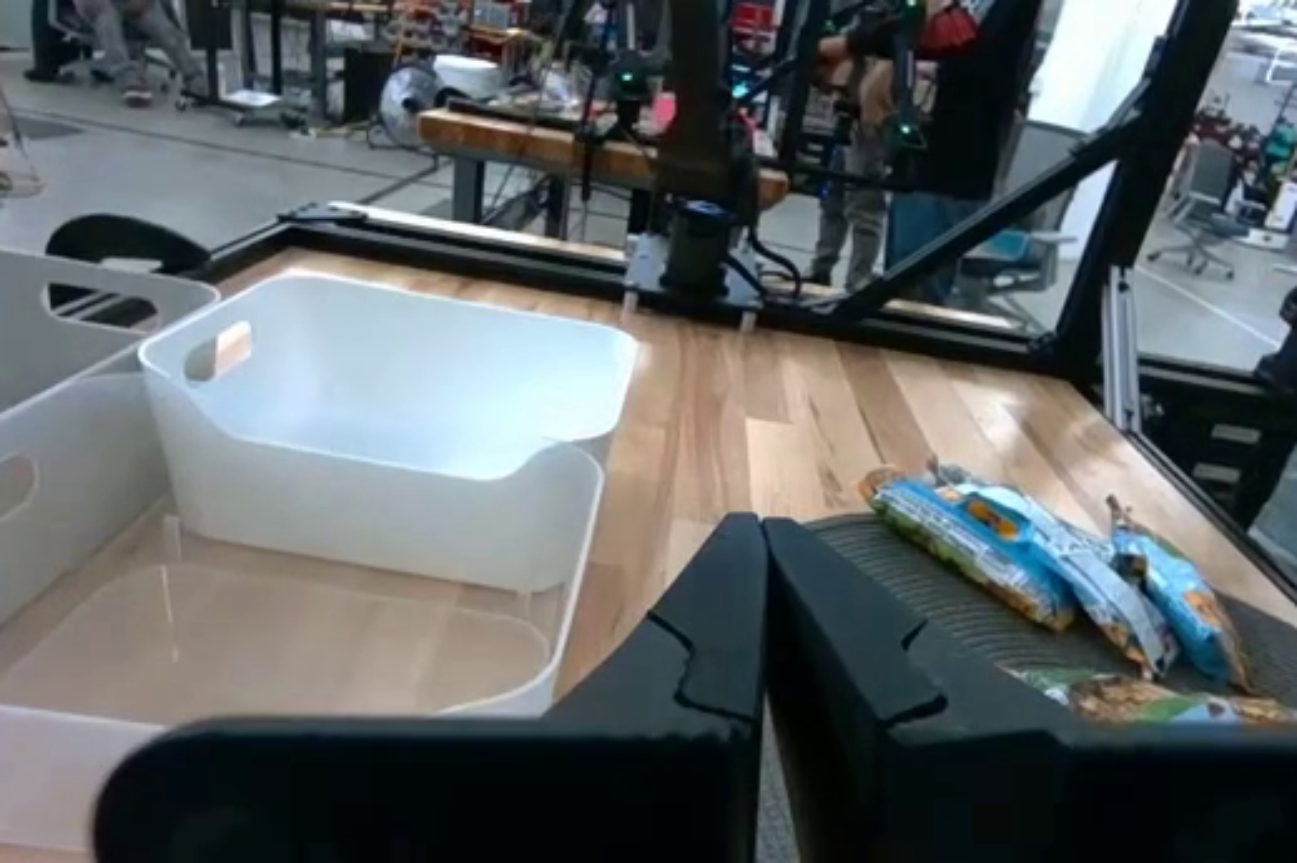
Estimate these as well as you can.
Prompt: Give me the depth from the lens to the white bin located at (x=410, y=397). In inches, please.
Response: 17.9 inches

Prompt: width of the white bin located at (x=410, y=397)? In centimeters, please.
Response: 17.2 centimeters

